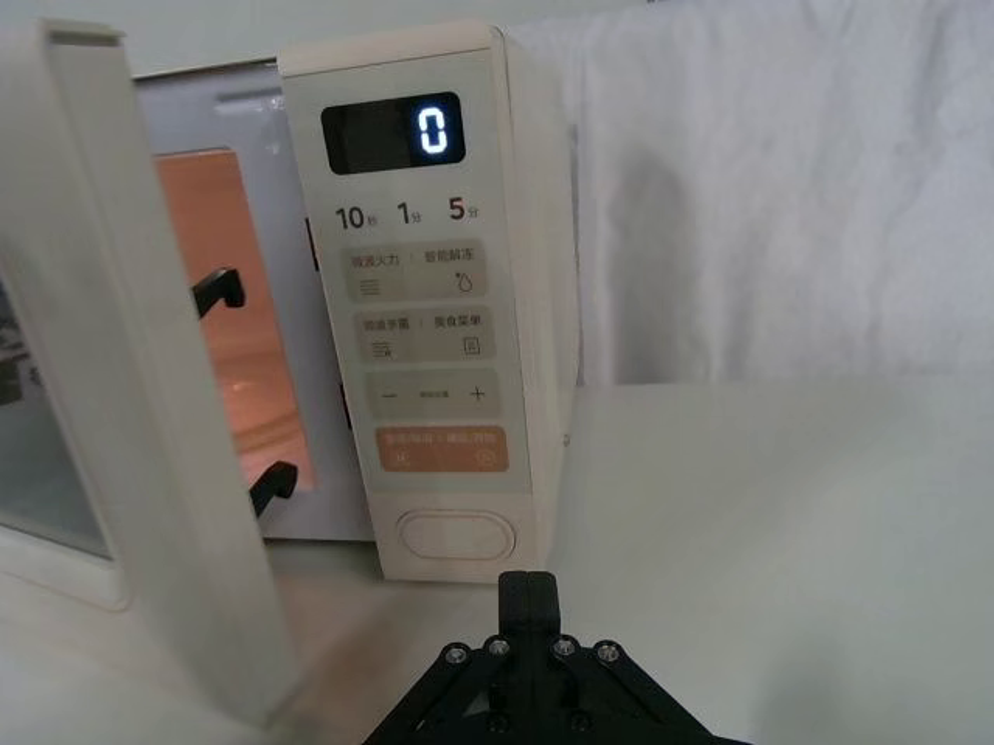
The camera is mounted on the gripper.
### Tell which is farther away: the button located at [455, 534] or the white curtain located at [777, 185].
I'd go with the white curtain.

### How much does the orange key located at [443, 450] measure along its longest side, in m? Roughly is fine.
Best guess, 0.06 meters.

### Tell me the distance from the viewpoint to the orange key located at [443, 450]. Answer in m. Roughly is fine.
Somewhere near 0.27 meters.

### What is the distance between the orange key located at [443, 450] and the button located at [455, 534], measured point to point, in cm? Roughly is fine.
Close to 5 centimeters.

